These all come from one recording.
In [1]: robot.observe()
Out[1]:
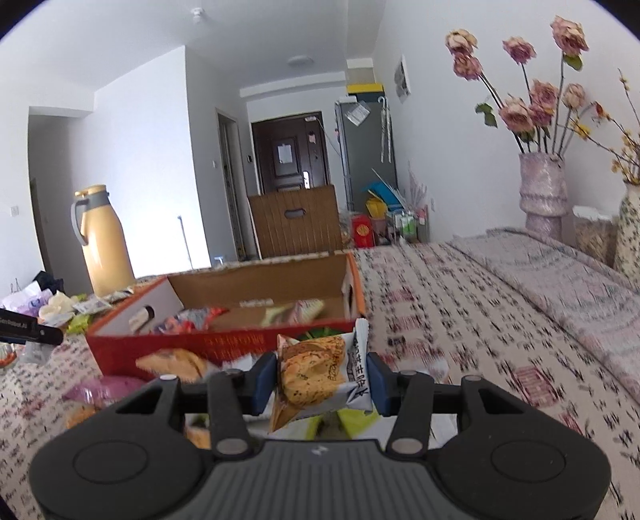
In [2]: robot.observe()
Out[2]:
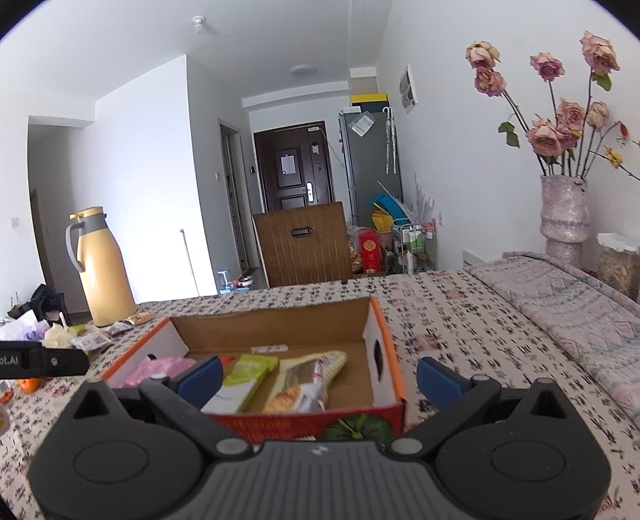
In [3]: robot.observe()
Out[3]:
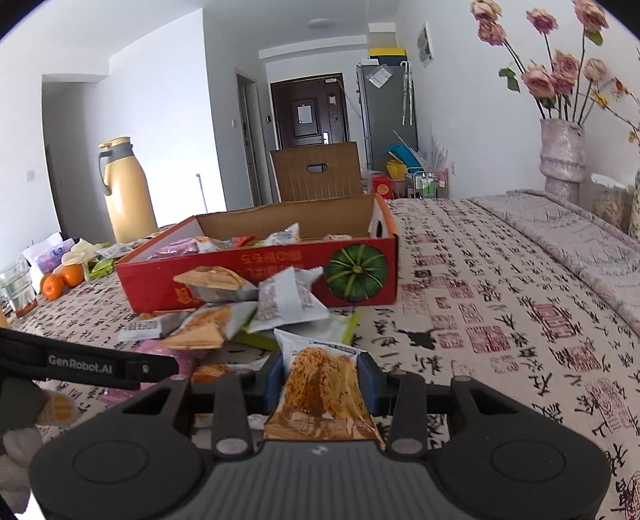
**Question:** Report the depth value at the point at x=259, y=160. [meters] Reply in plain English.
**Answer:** I'd say 3.796 meters.

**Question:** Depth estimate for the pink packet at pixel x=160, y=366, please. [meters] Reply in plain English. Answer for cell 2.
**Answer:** Its depth is about 0.303 meters.

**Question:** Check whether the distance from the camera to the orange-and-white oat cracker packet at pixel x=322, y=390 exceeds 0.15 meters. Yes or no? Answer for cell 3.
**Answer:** no

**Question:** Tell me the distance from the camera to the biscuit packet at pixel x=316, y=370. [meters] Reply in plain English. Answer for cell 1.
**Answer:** The depth is 0.126 meters.

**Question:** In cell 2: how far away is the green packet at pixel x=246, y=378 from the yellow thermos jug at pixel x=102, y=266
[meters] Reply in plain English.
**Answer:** roughly 0.559 meters

